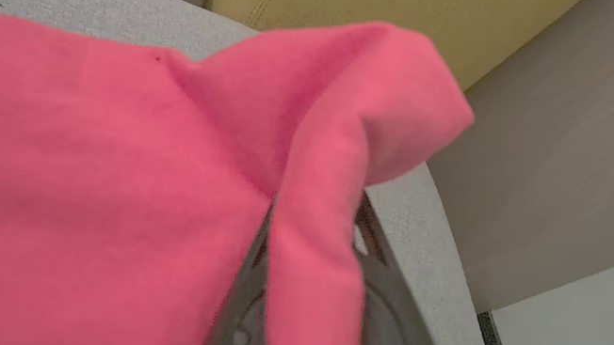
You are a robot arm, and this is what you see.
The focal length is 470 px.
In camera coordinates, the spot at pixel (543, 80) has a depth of 483 millimetres.
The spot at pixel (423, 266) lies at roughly 304 millimetres from the camera.
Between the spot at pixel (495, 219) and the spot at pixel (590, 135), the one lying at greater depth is the spot at pixel (495, 219).
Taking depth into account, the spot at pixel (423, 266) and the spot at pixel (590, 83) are 288 millimetres apart.
